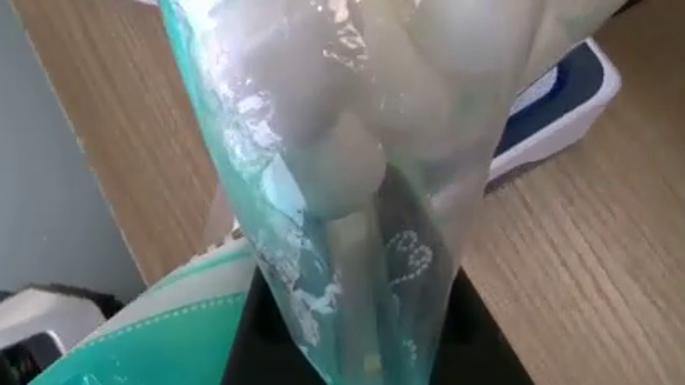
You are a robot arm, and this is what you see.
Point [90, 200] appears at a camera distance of 111.9 cm.
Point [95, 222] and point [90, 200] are 5.0 cm apart.
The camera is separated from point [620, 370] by 25.8 cm.
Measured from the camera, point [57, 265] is 110.4 cm away.
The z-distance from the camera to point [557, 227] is 27.3 cm.
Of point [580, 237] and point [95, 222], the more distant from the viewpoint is point [95, 222].
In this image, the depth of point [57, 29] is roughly 33.6 cm.
